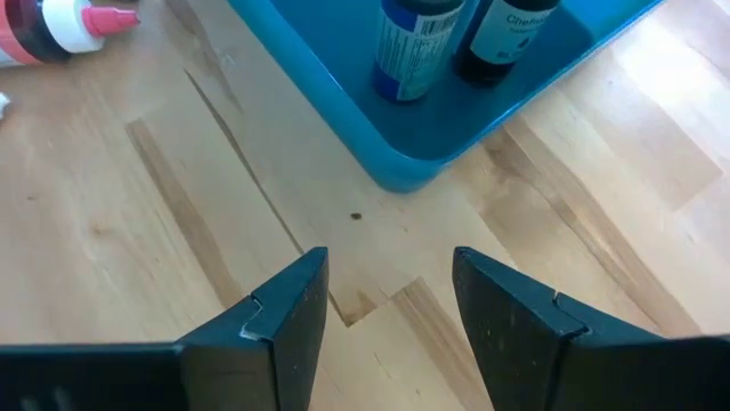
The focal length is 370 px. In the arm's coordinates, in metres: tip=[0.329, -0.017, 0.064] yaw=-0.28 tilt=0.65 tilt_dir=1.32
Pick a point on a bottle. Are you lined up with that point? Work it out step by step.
Bottle: pixel (508, 21)
Where the gripper would land, going straight down: (389, 288)
Gap right in the image ≈ 0.052 m
Gap up in the image ≈ 0.113 m
Image right, in the arm's axes = (cos(yaw), sin(yaw)) = (cos(-0.28), sin(-0.28)) = (0.961, -0.276)
Image up, in the arm's axes = (-sin(yaw), cos(yaw)) = (0.276, 0.961)
Move = gap right × image right + gap up × image up = 0.052 × (0.961, -0.276) + 0.113 × (0.276, 0.961) = (0.081, 0.094) m
Goal = tip + move = (0.329, -0.017) + (0.081, 0.094) = (0.410, 0.077) m
Distance to move = √(0.081² + 0.094²) = 0.124 m
Lined up (within 0.02 m)? 0.124 ≥ 0.02, so no
